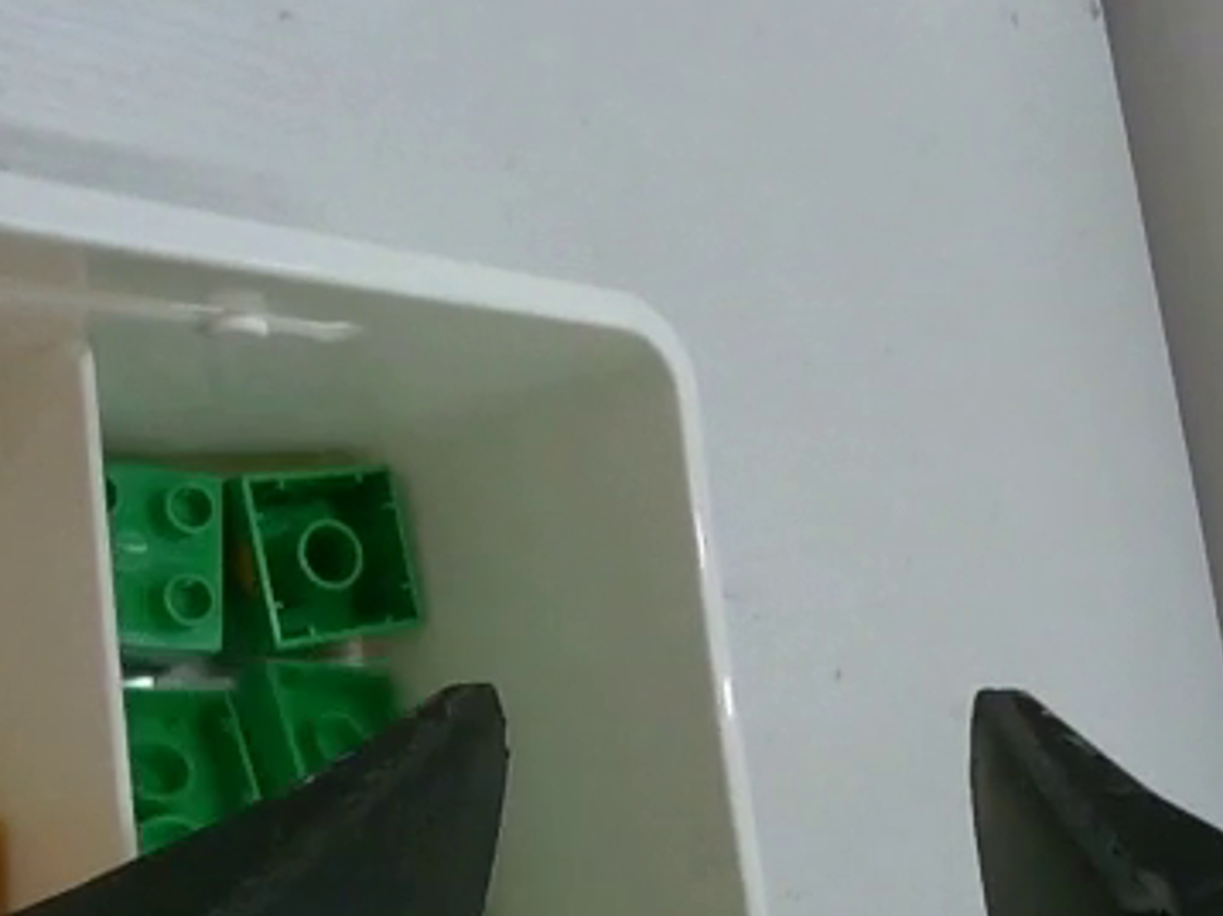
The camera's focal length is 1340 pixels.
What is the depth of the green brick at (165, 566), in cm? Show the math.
True size ≈ 3.1 cm
Edge pixels: (165, 466), (165, 651)
Size in pixels = 651 − 466 = 185 px
Distance from the camera = focal length × true size ÷ size in pixels = 1340 × 3.1 ÷ 185 = 22.5 cm
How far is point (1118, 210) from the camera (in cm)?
59.8
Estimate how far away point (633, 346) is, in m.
0.223
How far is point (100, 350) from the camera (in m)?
0.182
